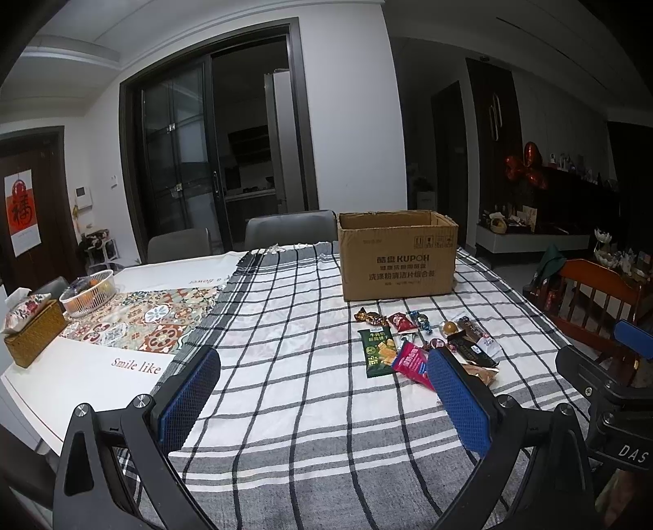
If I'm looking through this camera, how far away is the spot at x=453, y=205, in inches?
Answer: I'd say 116.1 inches.
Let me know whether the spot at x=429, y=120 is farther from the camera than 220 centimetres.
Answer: yes
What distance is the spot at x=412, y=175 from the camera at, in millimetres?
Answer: Somewhere near 3466 millimetres.
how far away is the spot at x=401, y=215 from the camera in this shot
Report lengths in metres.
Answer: The spot at x=401, y=215 sits about 0.556 metres away.
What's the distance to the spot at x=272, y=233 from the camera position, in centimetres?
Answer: It's about 95.2 centimetres away.
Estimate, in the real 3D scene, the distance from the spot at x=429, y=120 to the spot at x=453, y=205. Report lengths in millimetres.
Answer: I'd say 1409 millimetres.
